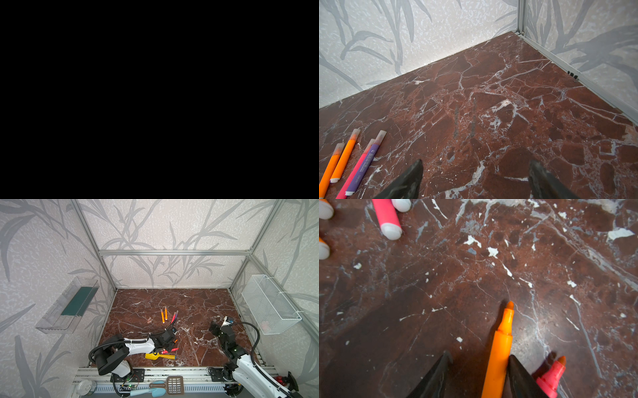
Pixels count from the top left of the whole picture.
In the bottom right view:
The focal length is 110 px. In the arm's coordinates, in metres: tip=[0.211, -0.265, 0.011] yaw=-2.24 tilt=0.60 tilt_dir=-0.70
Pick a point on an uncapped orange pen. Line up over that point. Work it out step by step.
Uncapped orange pen: at (501, 350)
Where the gripper would land: (477, 360)
Gap right in the picture ~ 0.019 m
Gap up in the picture ~ 0.011 m
Picture right, in the arm's axes = (cos(yaw), sin(yaw)) = (cos(-2.24), sin(-2.24)) = (-0.620, -0.784)
Picture up, in the arm's axes = (-sin(yaw), cos(yaw)) = (0.784, -0.620)
Move = gap right * picture right + gap up * picture up = 0.019 * (-0.620, -0.784) + 0.011 * (0.784, -0.620) = (-0.003, -0.022) m
Target = tip + move = (0.211, -0.265) + (-0.003, -0.022) = (0.208, -0.287) m
Length of the move = sqrt((-0.003)**2 + (-0.022)**2) = 0.022 m
Lined up to begin with (within 0.02 m)? 0.022 >= 0.02, so no
